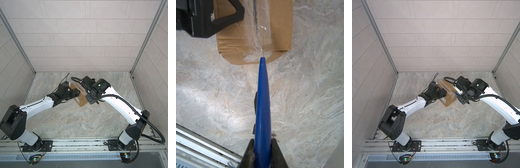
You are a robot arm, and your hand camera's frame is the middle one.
range the blue cutter at x=262, y=94 to the surface at x=301, y=27 - 35 cm
sensor-to-surface at x=255, y=130 distance - 8 cm
the blue cutter at x=262, y=94 z distance from camera - 9 cm
